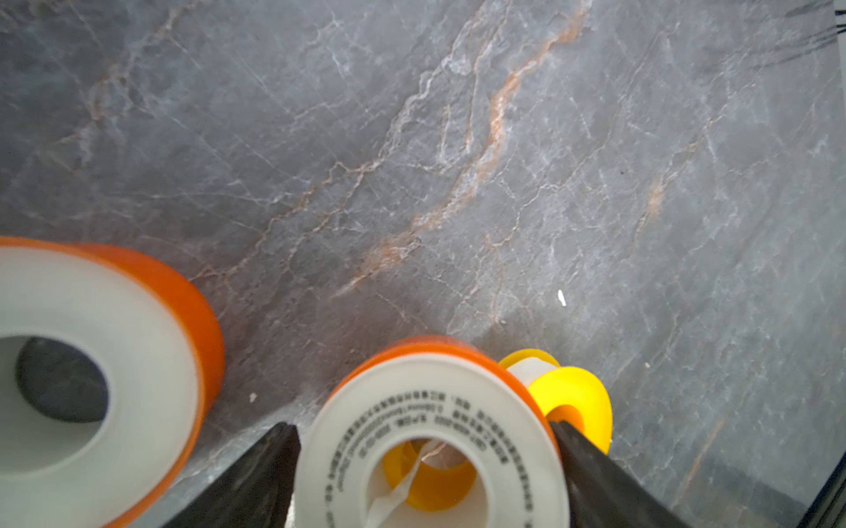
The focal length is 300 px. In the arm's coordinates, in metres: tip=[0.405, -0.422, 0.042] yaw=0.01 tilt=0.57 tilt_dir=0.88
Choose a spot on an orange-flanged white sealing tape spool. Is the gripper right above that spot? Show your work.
Orange-flanged white sealing tape spool: at (430, 402)
Going straight down, the gripper lands at: (392, 392)
Error right in the image: about -0.006 m (as if seen from straight overhead; perspective puts the point's pixel right of the landing spot)
Error up in the image: about 0.020 m (as if seen from straight overhead; perspective puts the point's pixel below the landing spot)
Image right, in the arm's axes = (cos(yaw), sin(yaw)) = (cos(0.01), sin(0.01)) = (1.000, 0.010)
Image up, in the arm's axes = (-sin(yaw), cos(yaw)) = (-0.010, 1.000)
Move = error right * image right + error up * image up = -0.006 * (1.000, 0.010) + 0.020 * (-0.010, 1.000) = (-0.006, 0.020) m
New position = tip + move = (0.405, -0.422) + (-0.006, 0.020) = (0.399, -0.402) m
Distance to move = sqrt((-0.006)^2 + 0.020^2) = 0.021 m
Lined up (within 0.02 m)? 0.021 >= 0.02, so no
